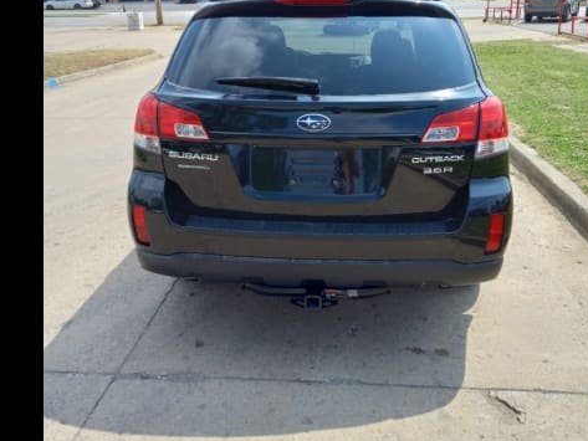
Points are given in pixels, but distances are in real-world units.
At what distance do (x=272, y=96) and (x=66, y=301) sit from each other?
76.6 inches

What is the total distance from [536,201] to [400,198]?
2720mm

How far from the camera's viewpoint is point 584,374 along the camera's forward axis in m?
2.58

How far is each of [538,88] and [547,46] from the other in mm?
6663

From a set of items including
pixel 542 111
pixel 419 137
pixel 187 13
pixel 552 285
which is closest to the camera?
pixel 419 137

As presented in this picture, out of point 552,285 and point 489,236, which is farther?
point 552,285

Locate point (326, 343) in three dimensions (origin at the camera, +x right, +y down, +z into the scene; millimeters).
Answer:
(170, 633, 2892)

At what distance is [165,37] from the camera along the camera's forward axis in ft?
74.3

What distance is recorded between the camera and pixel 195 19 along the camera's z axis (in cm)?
280

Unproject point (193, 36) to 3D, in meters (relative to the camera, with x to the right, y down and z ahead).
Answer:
(-0.51, -0.94, 2.74)

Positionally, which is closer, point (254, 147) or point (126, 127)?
point (254, 147)

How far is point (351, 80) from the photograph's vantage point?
8.15ft

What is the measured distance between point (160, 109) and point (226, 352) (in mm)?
1251

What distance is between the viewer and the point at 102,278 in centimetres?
366

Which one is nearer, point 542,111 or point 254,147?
point 254,147

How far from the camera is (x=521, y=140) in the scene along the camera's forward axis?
5.82 m

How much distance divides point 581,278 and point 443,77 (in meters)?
1.75

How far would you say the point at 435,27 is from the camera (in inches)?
103

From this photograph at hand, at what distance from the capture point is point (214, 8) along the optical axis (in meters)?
2.76

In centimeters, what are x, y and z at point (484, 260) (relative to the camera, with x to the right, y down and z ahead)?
(86, 18, 245)

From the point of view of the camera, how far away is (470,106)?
2341 millimetres

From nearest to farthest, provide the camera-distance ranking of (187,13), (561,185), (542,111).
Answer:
(561,185)
(542,111)
(187,13)

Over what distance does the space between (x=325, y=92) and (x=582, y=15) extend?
94.8 ft
